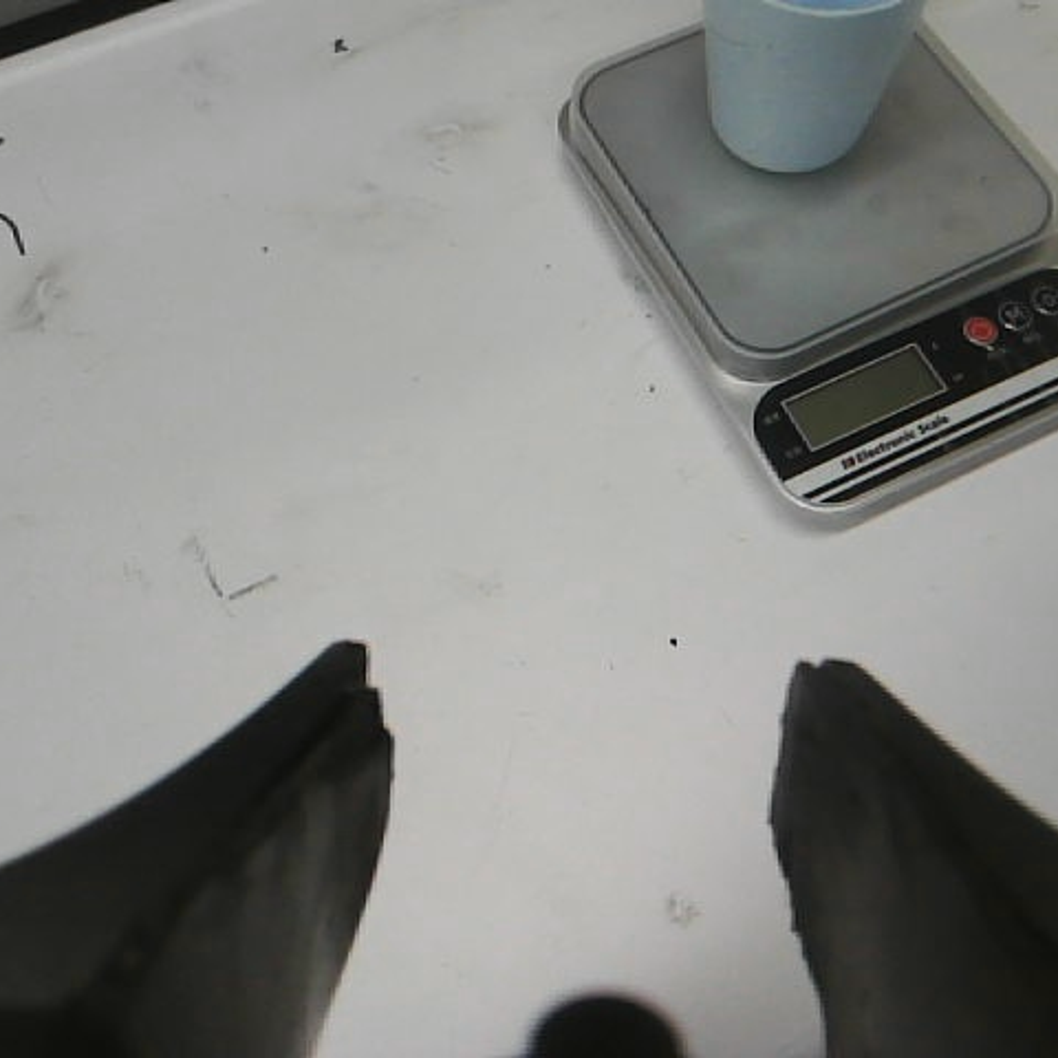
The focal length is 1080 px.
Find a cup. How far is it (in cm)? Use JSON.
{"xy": [799, 67], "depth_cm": 33.5}
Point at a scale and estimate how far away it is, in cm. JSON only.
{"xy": [891, 314], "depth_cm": 37.5}
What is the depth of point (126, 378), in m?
0.403
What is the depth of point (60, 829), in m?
0.334
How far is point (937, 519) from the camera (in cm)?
37.5
